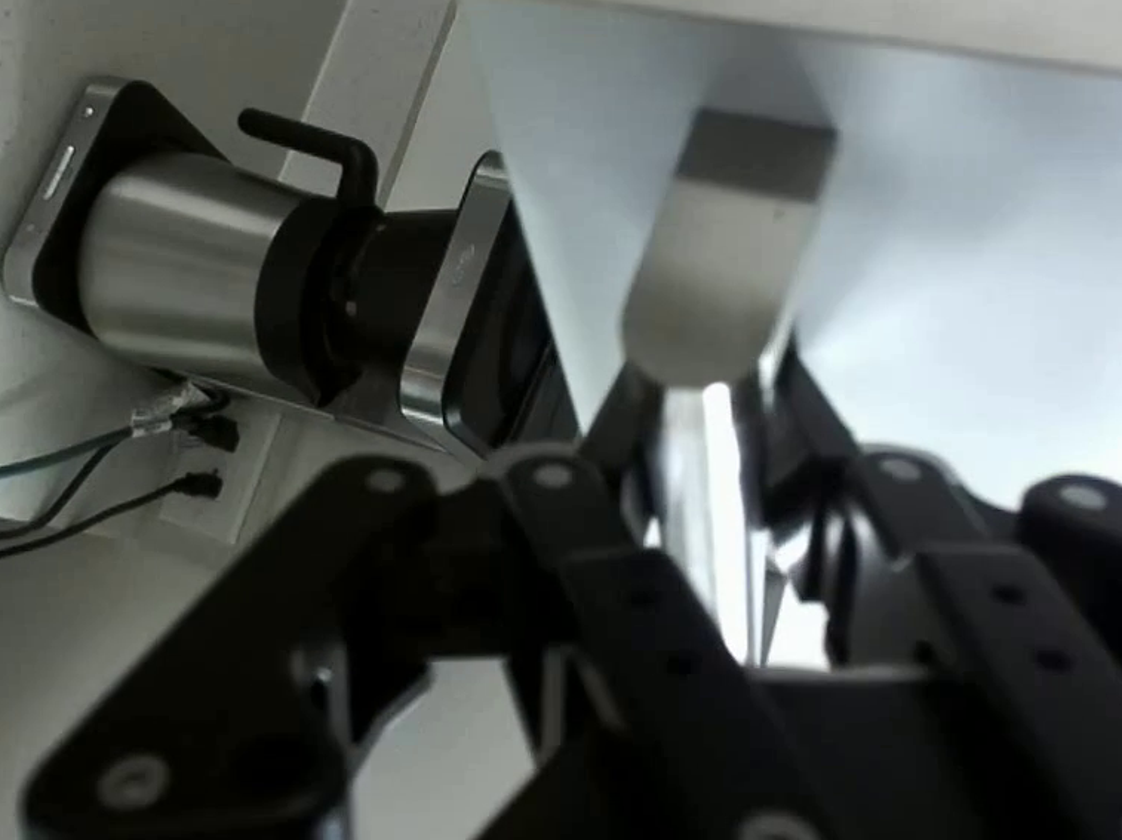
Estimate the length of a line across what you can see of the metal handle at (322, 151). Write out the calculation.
True size ≈ 9.4 cm
Edge pixels: (270, 113), (376, 190)
Size in pixels = √((376 - 270)² + (190 - 113)²) = 131 px
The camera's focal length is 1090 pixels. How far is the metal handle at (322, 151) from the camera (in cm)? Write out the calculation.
Distance = focal length · true size / size in pixels = 1090 · 9.4 / 131 = 78.2 cm
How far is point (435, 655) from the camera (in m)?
0.117
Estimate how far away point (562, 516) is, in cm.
11.7
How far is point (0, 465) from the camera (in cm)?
76.6
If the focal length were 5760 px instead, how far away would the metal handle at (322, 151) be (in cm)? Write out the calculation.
Distance = focal length · true size / size in pixels = 5760 · 9.4 / 131 = 413.3 cm
